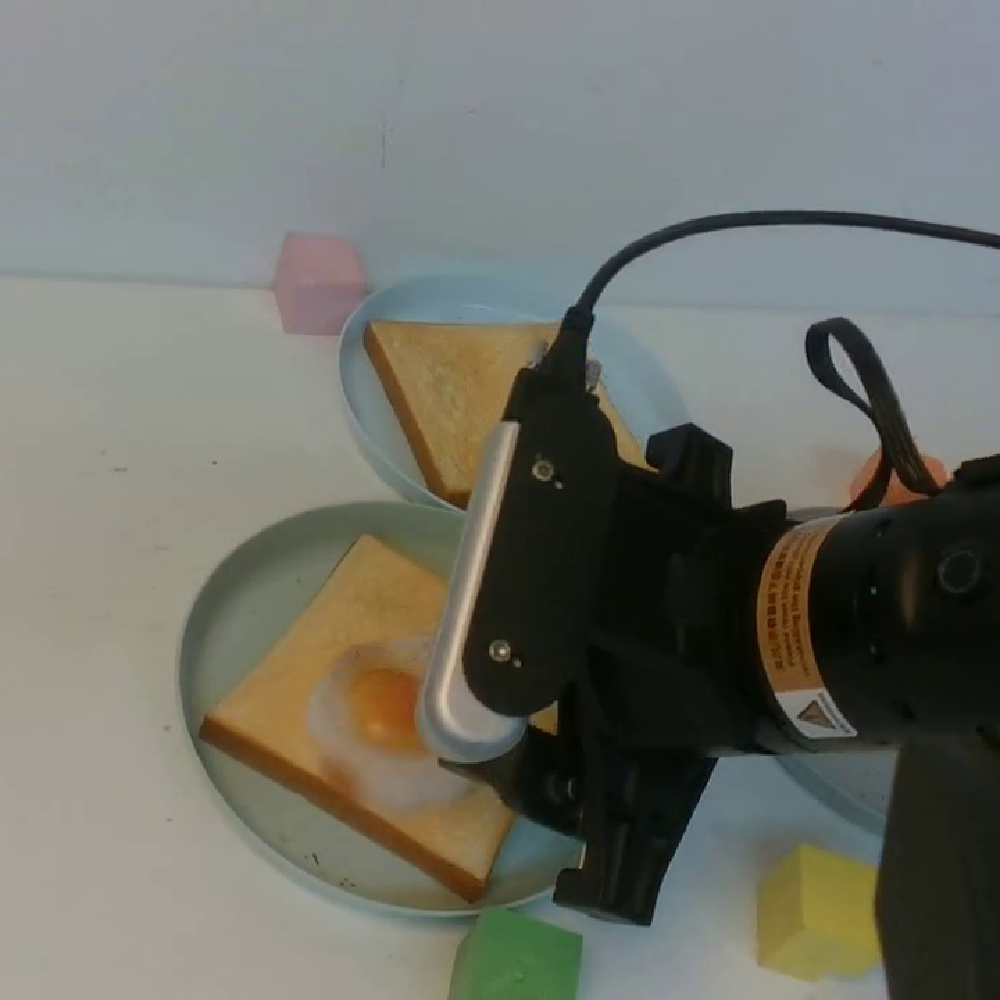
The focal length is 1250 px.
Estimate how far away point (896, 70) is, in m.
0.658
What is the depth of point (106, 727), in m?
0.460
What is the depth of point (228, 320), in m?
0.630
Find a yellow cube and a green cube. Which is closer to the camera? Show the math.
Yellow cube: pixel (817, 909), depth: about 45.5 cm
Green cube: pixel (514, 960), depth: about 40.8 cm
Depths: 40.8 < 45.5
Closer: green cube
